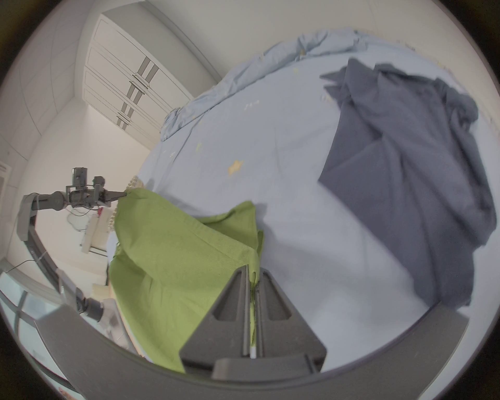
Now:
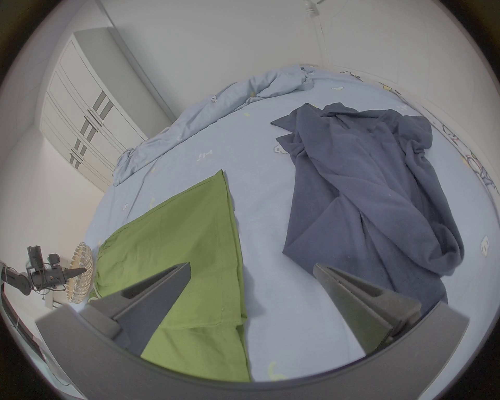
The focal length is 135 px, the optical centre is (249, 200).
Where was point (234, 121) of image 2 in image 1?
[282, 76]
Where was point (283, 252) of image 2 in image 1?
[319, 180]
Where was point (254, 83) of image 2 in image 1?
[303, 41]
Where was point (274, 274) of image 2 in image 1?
[305, 200]
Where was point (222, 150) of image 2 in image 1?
[269, 100]
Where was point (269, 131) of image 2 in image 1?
[316, 83]
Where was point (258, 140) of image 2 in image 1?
[305, 90]
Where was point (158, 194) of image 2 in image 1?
[204, 140]
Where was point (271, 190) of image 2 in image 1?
[314, 130]
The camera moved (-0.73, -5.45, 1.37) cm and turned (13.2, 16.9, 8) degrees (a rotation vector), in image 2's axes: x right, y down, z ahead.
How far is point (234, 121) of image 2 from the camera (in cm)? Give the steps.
In image 1: (282, 76)
Lens distortion: too large to triangulate
Depth ≈ 43.3 cm
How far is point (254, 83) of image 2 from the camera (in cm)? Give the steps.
In image 1: (303, 41)
Lens distortion: too large to triangulate
Depth ≈ 47.5 cm
